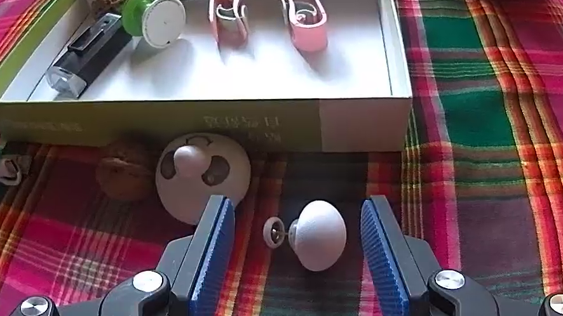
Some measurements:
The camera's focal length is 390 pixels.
For someone standing behind the camera and looking the same way, is the green-and-white spool to their left or right? left
Suppose a sheet of paper hides the photo's left half. Would most of the shallow green box at column 196, row 124 be hidden? yes
If this photo were mirrored left to right, would the part of the shallow green box at column 196, row 124 end up on the left half? no
For the green-and-white spool to be kept by the crop, which half of the frame should be trimmed off, left or right? right
